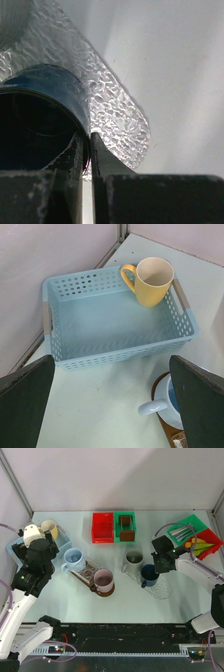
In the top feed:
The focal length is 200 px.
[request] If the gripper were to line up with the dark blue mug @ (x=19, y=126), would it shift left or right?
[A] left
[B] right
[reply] A
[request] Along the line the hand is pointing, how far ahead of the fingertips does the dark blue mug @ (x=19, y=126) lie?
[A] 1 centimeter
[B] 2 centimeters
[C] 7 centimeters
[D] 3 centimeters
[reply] D
